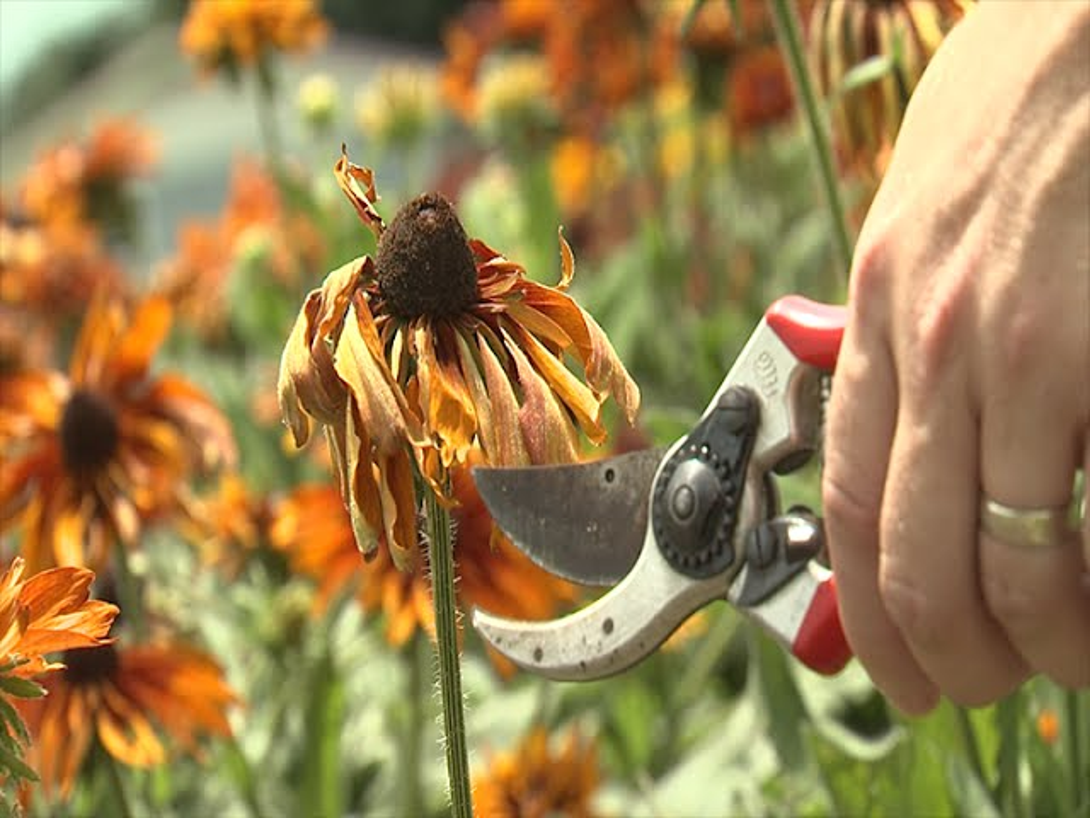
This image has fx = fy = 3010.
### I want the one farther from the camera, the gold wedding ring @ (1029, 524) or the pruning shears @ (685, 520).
The more distant is the pruning shears.

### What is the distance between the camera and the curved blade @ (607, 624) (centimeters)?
Its depth is about 67.3 centimeters.

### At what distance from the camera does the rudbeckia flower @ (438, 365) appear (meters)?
Around 0.643 meters.

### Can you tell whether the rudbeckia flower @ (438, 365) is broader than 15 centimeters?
no

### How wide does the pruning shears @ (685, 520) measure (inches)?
Somewhere near 2.6 inches.

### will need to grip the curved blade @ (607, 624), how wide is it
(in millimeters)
16 millimeters

